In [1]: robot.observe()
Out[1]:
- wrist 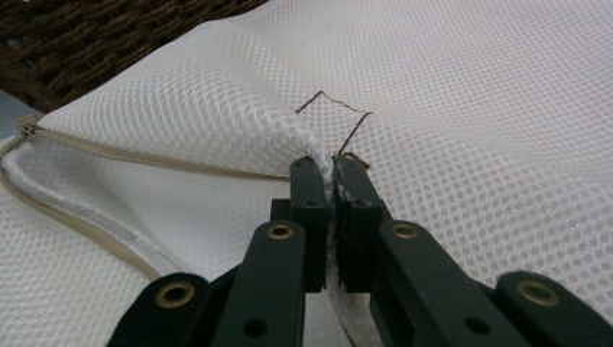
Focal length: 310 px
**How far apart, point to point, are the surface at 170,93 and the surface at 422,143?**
Around 12 centimeters

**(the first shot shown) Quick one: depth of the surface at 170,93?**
Around 13 centimeters

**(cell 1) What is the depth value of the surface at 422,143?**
Around 15 centimeters

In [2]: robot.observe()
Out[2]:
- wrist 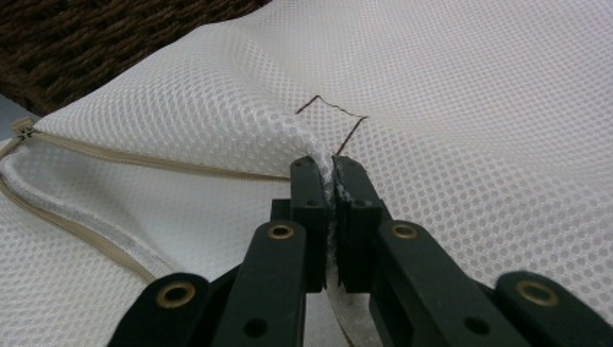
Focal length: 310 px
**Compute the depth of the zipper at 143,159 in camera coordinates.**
Around 13 centimeters

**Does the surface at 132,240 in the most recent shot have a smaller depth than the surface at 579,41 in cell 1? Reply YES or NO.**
YES

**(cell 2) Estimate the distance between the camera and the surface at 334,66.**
Around 22 centimeters

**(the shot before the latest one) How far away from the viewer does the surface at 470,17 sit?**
Around 23 centimeters

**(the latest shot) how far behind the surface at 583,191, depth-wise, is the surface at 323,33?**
Around 13 centimeters

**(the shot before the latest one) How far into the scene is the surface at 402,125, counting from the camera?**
Around 16 centimeters

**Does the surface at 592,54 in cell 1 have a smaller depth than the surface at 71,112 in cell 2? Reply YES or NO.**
NO

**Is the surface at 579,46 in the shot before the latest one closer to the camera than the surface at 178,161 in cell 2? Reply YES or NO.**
NO

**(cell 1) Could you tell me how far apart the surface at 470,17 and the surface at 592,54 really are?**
Around 8 centimeters

